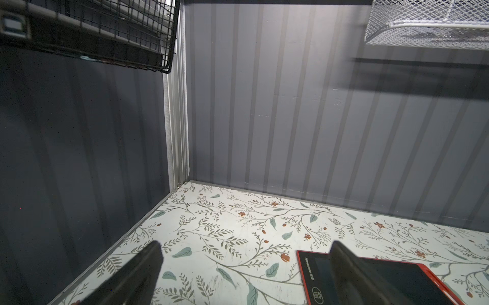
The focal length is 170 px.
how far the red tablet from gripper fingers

Approximately 35.0 centimetres.

